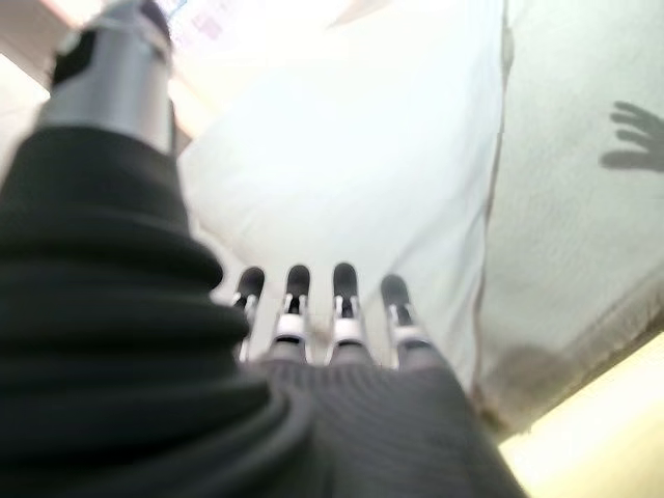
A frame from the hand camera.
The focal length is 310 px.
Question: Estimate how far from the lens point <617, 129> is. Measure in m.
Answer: 0.357 m

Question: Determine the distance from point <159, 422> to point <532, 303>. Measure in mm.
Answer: 422 mm

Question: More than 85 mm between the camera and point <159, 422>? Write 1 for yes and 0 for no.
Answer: 0

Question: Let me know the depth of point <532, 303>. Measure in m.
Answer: 0.357 m

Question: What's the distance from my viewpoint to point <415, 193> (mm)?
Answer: 406 mm

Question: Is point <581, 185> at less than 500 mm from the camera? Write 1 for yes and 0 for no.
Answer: 1

